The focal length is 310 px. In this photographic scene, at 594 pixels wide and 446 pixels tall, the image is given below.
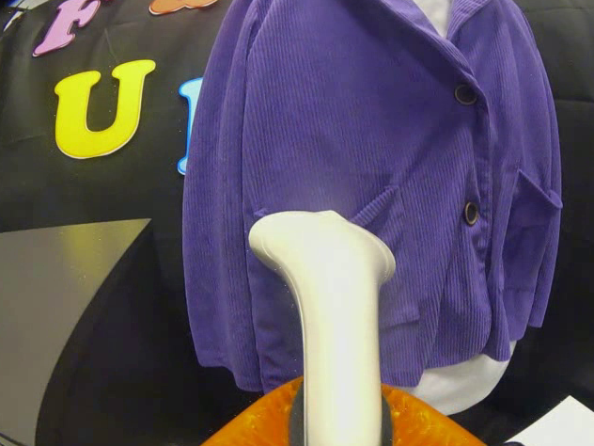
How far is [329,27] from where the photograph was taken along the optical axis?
20.5 centimetres

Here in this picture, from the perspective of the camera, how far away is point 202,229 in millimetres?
251

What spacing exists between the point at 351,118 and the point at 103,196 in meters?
0.733

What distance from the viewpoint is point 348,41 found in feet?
0.688

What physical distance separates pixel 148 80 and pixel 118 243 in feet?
2.256

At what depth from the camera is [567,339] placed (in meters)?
0.479

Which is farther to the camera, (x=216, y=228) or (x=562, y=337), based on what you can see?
(x=562, y=337)

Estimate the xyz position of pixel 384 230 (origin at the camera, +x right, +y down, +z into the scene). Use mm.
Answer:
(72, 7, 248)

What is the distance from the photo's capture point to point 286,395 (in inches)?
4.40

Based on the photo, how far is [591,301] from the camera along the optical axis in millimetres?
434

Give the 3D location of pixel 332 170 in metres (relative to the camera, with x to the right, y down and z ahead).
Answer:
(0.026, -0.046, 0.232)

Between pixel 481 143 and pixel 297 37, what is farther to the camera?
pixel 481 143

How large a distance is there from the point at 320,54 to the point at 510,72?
19.8 centimetres

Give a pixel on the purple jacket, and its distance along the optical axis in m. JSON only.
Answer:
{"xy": [352, 147], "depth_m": 0.231}

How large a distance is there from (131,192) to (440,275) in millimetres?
758

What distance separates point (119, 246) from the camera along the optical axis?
9.32 inches

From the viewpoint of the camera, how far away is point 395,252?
251 mm

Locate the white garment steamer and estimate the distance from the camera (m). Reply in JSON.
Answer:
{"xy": [334, 354], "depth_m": 0.110}

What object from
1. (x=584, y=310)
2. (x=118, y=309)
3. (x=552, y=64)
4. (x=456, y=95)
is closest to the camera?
(x=118, y=309)
